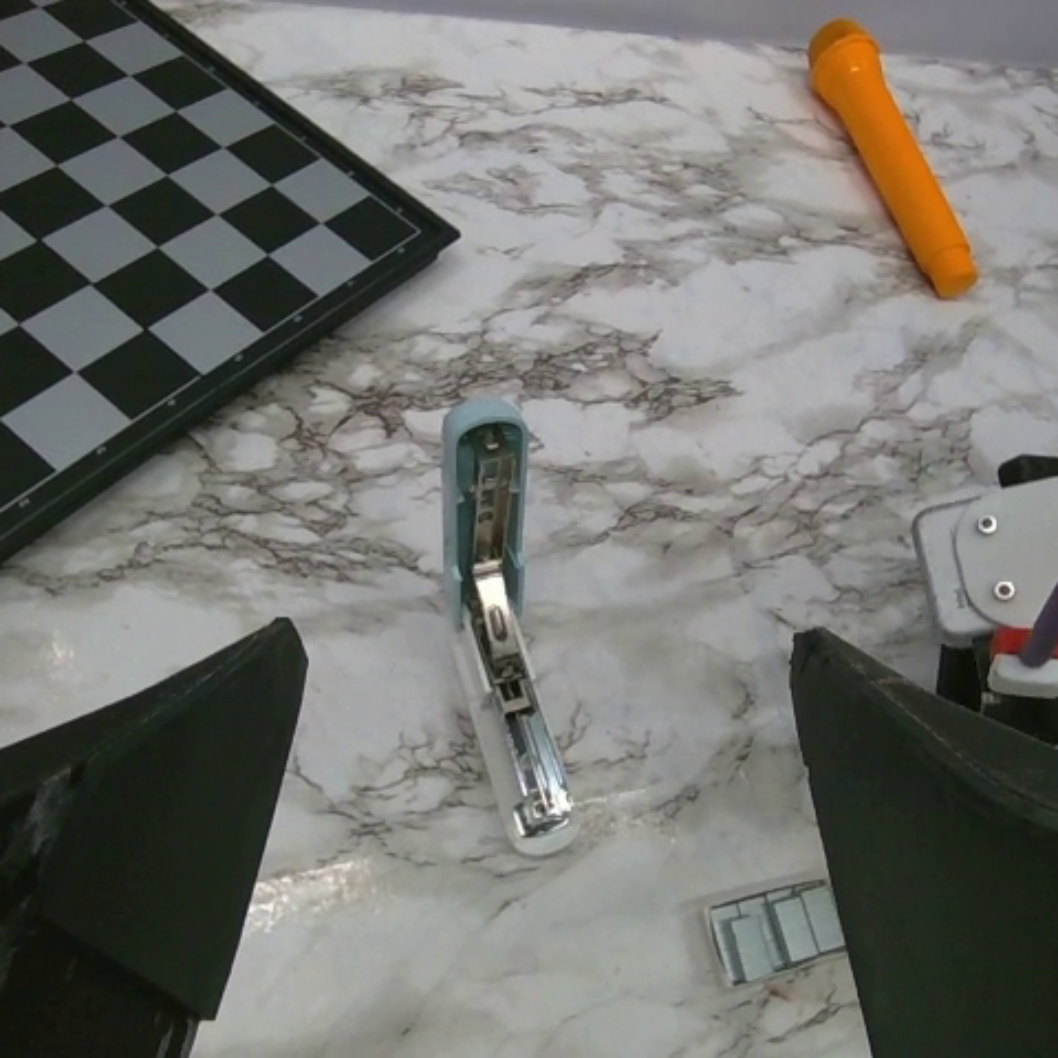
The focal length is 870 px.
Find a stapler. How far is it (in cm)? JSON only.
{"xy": [483, 430], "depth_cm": 29.9}
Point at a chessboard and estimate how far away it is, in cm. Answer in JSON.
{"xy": [117, 232], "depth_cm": 41.0}
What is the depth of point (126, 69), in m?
0.464
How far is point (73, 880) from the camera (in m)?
0.082
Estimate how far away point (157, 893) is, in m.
0.098
